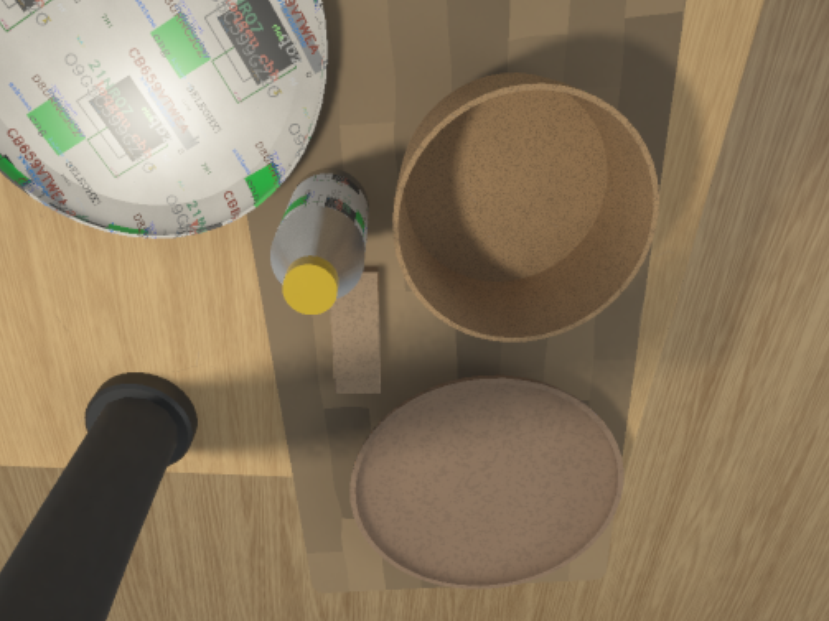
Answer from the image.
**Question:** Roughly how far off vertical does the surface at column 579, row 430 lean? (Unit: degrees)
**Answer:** About 69°.

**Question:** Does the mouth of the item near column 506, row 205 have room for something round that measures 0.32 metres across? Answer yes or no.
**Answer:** No.

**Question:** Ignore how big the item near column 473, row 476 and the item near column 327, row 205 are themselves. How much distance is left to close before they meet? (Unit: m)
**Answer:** About 0.13 metres.

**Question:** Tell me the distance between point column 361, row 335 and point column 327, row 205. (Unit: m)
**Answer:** About 0.15 metres.

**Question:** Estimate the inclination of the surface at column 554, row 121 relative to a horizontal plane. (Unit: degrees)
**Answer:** About 0°.

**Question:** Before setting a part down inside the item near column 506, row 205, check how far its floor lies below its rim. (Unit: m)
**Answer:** About 0.08 metres.

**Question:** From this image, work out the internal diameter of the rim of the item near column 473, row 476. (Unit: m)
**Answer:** About 0.23 metres.

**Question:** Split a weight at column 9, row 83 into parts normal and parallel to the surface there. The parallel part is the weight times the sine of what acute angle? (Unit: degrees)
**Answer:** About 0°.

